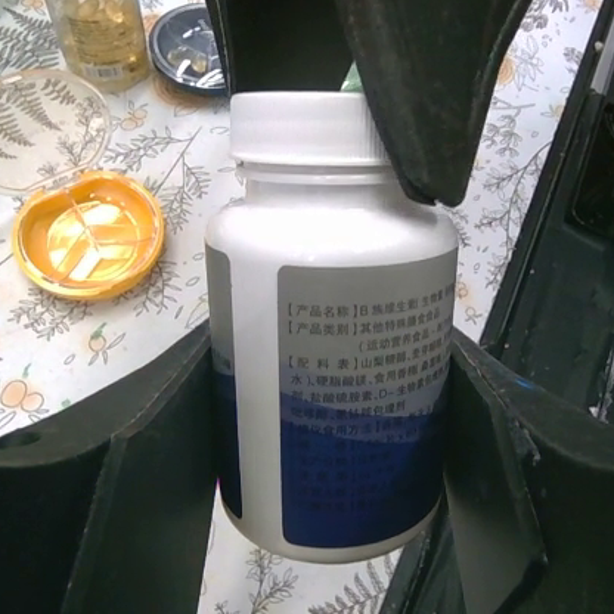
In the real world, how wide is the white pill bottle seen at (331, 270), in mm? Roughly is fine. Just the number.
45
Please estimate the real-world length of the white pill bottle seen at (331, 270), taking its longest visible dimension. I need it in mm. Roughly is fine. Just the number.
86
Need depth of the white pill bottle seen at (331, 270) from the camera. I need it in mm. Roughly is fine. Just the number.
94
